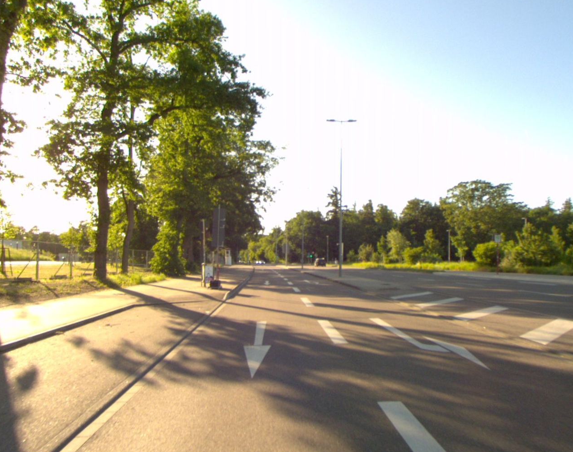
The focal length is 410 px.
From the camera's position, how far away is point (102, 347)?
24.5ft

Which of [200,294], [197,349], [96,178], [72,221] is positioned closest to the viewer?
[197,349]

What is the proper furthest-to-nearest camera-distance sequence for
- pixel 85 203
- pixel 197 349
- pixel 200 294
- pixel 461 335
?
pixel 85 203, pixel 200 294, pixel 461 335, pixel 197 349

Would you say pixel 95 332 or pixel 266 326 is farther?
pixel 266 326

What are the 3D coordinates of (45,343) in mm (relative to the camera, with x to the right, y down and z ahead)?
(-4490, 2190, 7336)

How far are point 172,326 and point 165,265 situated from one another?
22.3m

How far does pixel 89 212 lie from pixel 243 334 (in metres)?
14.8

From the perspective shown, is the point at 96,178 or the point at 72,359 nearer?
the point at 72,359

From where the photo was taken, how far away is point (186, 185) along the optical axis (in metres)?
32.3

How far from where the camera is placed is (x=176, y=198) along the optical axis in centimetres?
3229

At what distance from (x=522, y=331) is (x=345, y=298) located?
8.42 m

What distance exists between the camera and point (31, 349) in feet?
22.9

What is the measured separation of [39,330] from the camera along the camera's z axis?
27.3 feet

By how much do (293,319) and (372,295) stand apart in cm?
738

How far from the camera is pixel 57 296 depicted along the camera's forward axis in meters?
14.3

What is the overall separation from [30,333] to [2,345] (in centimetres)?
124

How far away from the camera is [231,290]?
62.8ft

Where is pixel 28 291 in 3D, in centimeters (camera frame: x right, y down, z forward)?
(-968, 244, 1492)

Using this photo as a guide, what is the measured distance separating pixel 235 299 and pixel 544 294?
493 inches

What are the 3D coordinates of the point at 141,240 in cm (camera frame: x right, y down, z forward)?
(-2196, 237, 6132)

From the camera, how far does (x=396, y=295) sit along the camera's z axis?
17.3m

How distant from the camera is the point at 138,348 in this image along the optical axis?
745cm

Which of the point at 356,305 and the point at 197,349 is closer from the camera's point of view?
the point at 197,349
